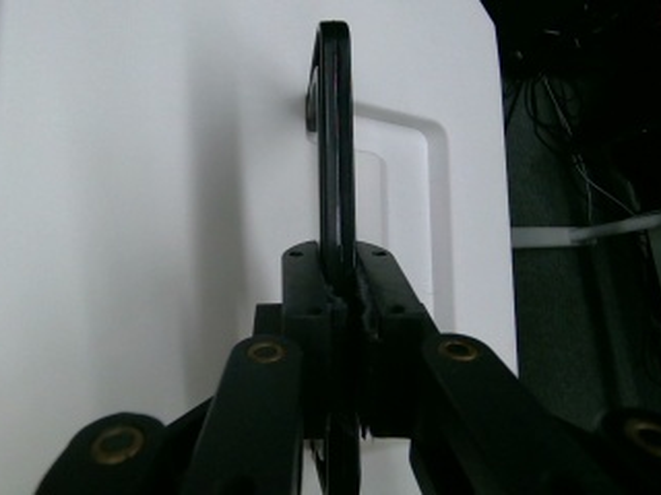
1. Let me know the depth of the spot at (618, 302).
177 centimeters
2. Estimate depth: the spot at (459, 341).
8 centimeters
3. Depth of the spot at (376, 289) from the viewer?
9 centimeters
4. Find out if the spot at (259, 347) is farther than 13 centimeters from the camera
nope
